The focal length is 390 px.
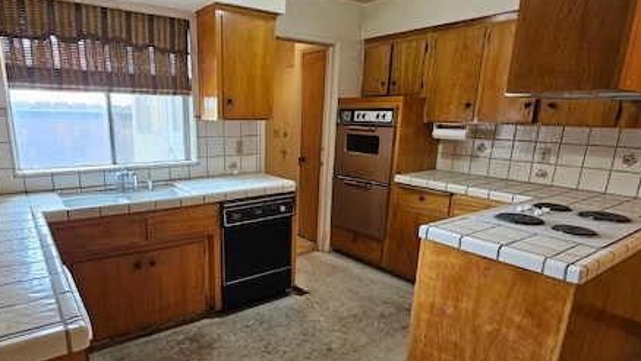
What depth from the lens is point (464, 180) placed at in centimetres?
326

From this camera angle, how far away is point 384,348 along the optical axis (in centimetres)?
239

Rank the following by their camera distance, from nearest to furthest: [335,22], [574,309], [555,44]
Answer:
[574,309]
[555,44]
[335,22]

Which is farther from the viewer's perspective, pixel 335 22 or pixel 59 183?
pixel 335 22

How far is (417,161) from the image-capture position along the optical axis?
11.6ft

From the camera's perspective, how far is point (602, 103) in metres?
2.65

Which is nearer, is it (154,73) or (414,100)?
(154,73)

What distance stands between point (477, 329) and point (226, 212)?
1.52 metres

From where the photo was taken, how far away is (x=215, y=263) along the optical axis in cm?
249

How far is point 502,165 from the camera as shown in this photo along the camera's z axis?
338 centimetres

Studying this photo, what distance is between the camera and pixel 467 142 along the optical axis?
11.7ft

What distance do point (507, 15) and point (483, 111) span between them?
656mm

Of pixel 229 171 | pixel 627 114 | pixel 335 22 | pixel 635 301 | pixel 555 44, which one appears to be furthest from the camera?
pixel 335 22

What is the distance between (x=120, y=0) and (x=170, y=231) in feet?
4.88

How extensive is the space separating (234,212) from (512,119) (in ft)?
6.71

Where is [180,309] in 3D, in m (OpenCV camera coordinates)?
(-0.93, 0.85, 2.38)

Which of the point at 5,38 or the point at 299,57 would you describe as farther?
the point at 299,57

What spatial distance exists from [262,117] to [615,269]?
213cm

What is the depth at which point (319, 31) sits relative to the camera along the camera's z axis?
11.6 ft

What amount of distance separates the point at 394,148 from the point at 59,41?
2519 millimetres

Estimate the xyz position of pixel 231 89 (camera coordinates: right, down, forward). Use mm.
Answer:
(-621, -613, 2635)

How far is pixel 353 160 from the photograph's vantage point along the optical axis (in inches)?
145

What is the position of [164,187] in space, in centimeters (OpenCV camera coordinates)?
(-108, 5, 254)
